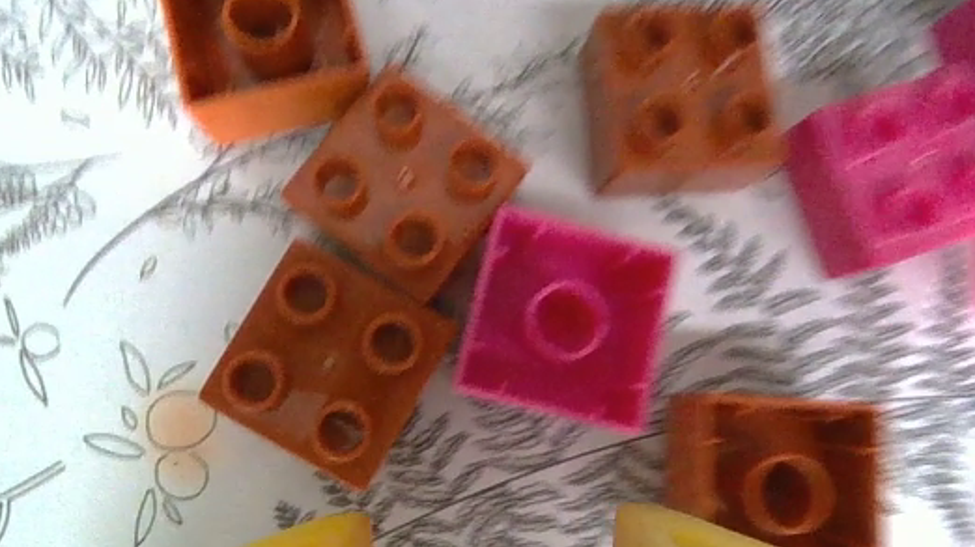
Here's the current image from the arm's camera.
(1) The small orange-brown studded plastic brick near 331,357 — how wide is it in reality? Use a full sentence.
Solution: The true width of the small orange-brown studded plastic brick near 331,357 is 0.031 m.
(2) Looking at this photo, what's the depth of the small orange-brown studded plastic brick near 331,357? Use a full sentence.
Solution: Judging by eye, the small orange-brown studded plastic brick near 331,357 is 0.119 m from the camera.
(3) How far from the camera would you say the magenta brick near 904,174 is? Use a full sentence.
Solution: The estimated depth of the magenta brick near 904,174 from the camera is 0.132 m.
